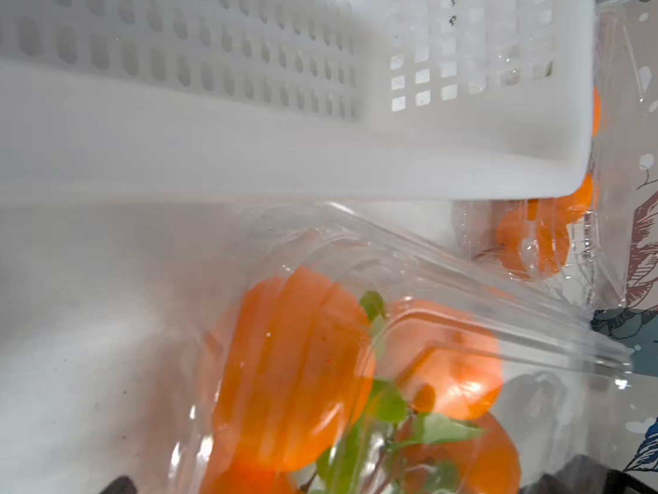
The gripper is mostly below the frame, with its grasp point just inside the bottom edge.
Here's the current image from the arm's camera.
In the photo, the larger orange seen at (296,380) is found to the left of the gripper.
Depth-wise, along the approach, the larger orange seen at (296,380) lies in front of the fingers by 1.5in.
